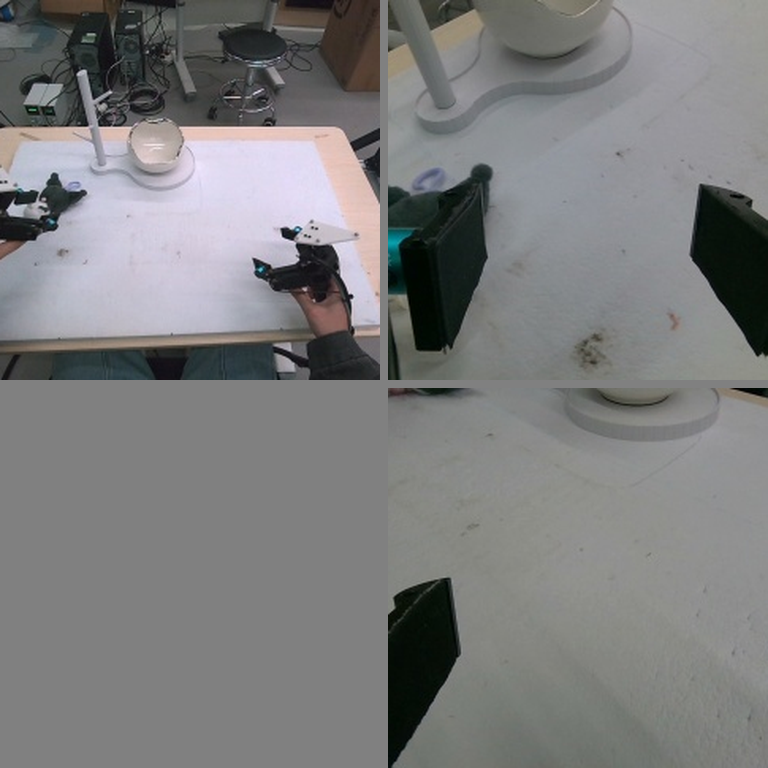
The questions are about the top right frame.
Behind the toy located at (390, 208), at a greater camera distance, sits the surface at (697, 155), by 9cm.
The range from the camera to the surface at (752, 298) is 8cm.
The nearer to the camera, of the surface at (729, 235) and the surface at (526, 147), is the surface at (729, 235).
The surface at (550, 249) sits 25cm from the camera.
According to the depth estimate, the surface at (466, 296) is 9cm from the camera.
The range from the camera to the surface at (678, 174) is 28cm.
